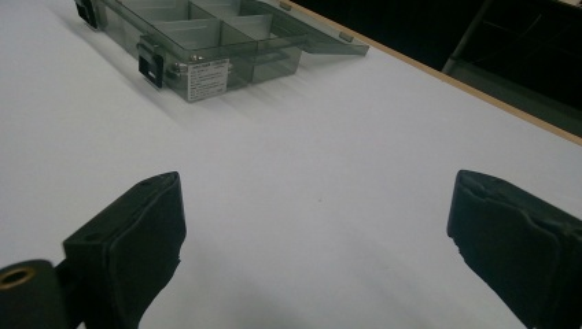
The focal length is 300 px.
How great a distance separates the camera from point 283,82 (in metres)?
0.286

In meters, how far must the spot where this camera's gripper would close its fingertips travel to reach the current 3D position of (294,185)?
0.075

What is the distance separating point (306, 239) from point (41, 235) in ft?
0.397

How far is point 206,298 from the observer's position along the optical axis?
0.125 m

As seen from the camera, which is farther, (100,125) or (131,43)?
(131,43)

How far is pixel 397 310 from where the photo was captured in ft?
0.463

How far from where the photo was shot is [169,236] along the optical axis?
0.079m

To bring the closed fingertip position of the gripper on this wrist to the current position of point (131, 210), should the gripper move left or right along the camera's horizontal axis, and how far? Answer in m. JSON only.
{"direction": "left", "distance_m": 0.045}

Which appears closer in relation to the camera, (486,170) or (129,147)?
(129,147)

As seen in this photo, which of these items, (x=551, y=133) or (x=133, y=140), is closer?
(x=133, y=140)

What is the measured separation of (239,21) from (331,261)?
22.7cm

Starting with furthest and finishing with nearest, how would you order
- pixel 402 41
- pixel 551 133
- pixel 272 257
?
pixel 402 41
pixel 551 133
pixel 272 257

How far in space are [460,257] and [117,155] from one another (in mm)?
209

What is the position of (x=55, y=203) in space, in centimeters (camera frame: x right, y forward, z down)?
(-11.2, 14.1, 1.9)

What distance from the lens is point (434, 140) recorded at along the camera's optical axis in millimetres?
270

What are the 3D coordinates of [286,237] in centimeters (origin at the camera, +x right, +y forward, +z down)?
(-0.2, 15.7, 3.9)

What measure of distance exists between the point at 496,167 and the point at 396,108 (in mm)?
103

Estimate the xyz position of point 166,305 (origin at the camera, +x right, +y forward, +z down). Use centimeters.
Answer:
(-5.0, 11.9, 5.7)

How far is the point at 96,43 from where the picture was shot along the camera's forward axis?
0.263 metres

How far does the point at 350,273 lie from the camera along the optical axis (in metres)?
0.150

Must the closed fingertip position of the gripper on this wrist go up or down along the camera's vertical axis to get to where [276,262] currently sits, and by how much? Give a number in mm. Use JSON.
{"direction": "down", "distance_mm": 41}

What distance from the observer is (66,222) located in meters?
0.135

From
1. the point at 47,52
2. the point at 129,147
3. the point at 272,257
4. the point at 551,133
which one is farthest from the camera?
the point at 551,133

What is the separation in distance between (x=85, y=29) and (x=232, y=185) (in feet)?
0.766

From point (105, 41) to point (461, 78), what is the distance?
1628mm

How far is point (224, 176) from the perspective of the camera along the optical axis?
17.9 cm

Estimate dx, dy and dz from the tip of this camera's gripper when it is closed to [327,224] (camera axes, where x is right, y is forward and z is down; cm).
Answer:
(1.2, 5.8, 2.8)
